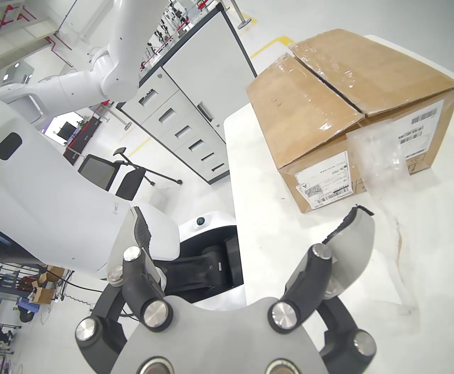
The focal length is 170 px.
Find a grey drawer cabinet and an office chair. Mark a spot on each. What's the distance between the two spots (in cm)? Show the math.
Grey drawer cabinet: pixel (188, 116), depth ≈ 97.5 cm
Office chair: pixel (131, 183), depth ≈ 135.2 cm
Gap in the image plane ≈ 63.8 cm
Depth gap = 135.2 - 97.5 = 37.7 cm
Distance = √(gap in the image plane² + depth gap²) = √(63.8² + 37.7²) = 74.1 cm
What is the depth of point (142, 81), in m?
0.810
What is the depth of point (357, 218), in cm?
8.0
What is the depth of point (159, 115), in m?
0.936
